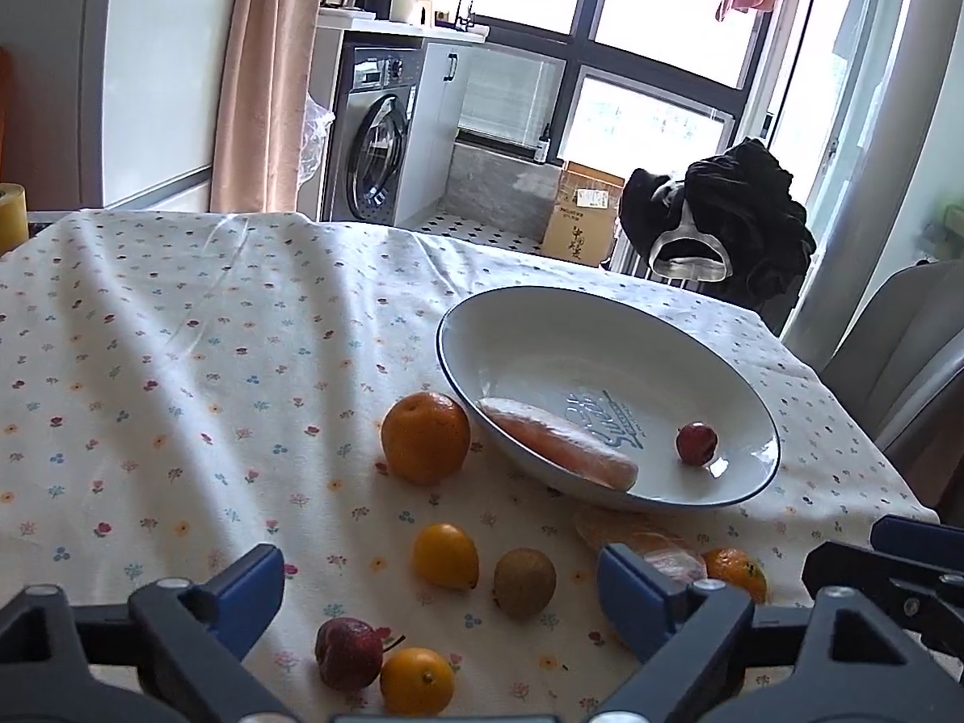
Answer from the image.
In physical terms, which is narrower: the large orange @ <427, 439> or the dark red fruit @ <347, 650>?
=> The dark red fruit.
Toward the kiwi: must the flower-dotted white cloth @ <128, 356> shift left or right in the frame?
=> Right.
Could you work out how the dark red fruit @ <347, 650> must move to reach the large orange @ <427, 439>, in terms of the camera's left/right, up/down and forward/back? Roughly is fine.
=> 24 mm right, 65 mm up, 85 mm forward.
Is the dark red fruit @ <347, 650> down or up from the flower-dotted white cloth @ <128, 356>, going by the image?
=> Down.
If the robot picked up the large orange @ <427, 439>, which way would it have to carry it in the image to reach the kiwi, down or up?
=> Down.
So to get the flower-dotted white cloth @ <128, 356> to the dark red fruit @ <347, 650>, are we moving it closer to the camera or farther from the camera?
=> Closer.
